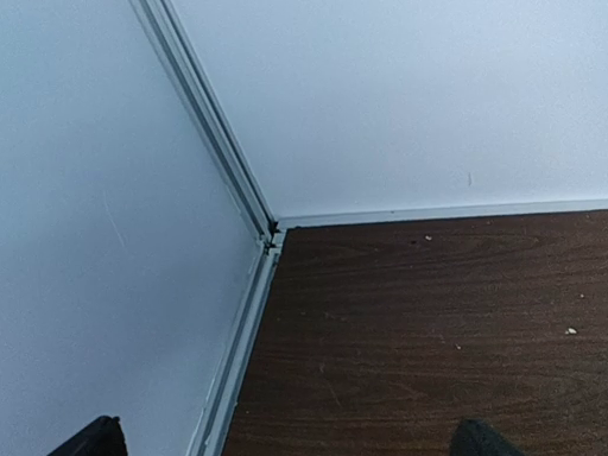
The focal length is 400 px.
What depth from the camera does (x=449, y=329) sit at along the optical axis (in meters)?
0.403

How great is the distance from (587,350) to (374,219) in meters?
0.328

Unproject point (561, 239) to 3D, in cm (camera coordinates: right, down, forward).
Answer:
(32.2, 1.2, 43.1)

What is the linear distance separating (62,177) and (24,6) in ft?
0.518

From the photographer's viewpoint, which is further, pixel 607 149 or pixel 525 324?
pixel 607 149

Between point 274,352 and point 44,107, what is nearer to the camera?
point 44,107

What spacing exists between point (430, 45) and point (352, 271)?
0.286m

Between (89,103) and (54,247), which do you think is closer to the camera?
(54,247)

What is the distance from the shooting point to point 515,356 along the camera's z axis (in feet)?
1.165

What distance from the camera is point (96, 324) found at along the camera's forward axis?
31.9cm

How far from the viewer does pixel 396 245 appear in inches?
20.03

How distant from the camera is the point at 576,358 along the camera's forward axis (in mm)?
328

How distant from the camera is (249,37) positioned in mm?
423

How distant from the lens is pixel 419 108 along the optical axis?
1.464 ft

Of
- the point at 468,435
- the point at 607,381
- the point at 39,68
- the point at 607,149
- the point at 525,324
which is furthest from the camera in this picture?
the point at 607,149

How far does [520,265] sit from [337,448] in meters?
0.292

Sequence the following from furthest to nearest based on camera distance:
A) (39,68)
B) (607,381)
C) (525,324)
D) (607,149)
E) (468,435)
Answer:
(607,149), (525,324), (607,381), (39,68), (468,435)

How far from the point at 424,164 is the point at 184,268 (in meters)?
0.326

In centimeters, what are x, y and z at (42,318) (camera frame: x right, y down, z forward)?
(-20.8, 7.2, 26.5)

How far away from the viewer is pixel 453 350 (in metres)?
0.383

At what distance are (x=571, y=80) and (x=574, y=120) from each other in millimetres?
54

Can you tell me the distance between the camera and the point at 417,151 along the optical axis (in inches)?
19.26

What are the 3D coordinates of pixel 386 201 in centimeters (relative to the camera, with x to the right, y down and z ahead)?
(11.7, -3.8, 55.9)
